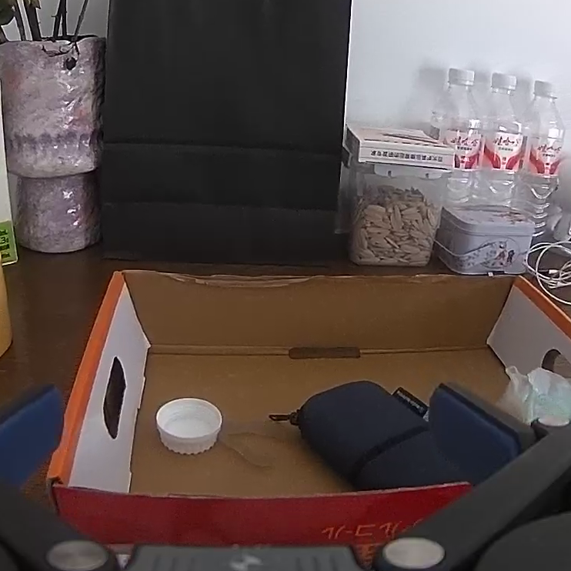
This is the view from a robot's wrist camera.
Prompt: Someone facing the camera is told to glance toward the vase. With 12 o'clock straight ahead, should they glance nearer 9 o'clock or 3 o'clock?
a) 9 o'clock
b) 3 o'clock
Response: b)

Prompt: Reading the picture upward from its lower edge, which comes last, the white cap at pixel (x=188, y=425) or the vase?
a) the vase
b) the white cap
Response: a)

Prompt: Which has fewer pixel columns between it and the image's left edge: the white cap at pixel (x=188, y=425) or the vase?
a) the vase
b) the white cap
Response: a)

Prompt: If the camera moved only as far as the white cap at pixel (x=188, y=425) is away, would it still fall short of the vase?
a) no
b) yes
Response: b)

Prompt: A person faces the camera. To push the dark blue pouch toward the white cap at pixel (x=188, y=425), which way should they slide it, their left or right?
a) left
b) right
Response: b)

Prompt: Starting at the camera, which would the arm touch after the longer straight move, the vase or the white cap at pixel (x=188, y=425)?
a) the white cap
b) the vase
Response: b)

